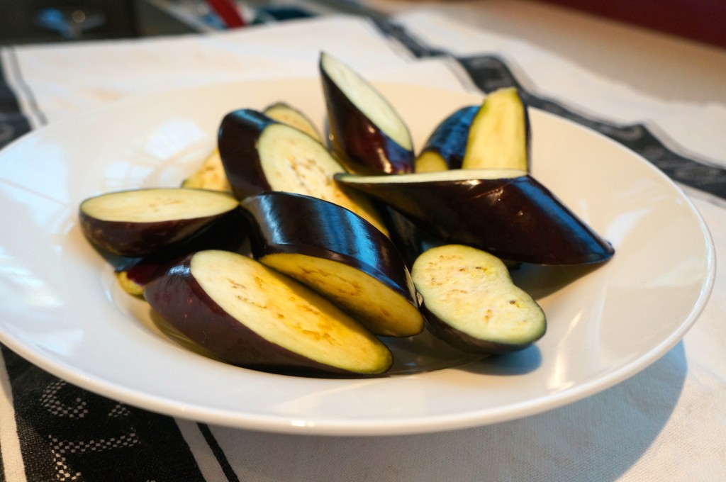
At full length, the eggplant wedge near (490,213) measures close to 10.0 centimeters.
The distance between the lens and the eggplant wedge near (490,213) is 31.7 centimeters.
